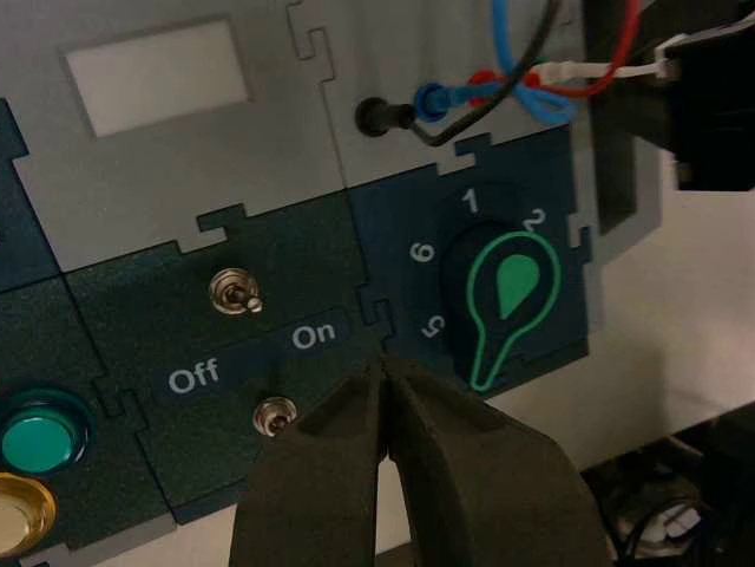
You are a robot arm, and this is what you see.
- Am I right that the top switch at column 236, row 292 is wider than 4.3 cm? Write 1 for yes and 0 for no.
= 0
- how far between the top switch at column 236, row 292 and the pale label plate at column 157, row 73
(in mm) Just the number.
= 75
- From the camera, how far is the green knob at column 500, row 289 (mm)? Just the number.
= 193
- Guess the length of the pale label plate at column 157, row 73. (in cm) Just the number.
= 4.9
